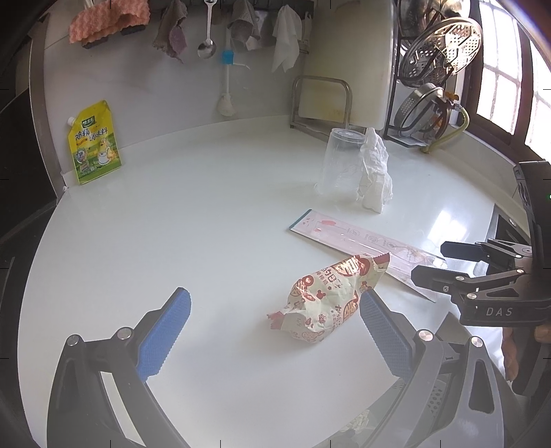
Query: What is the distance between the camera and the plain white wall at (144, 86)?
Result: 32.9 cm
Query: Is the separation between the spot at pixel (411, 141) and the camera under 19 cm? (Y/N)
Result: N
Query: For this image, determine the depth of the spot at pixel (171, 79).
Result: 35.4 cm
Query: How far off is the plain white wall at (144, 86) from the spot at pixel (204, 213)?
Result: 38.1 cm
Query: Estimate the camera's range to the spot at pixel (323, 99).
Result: 44.4 cm
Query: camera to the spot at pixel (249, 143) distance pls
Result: 46.8 cm
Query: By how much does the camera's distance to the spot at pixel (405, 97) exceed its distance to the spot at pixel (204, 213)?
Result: 9.3 cm
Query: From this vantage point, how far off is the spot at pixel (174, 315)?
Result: 8.7 cm
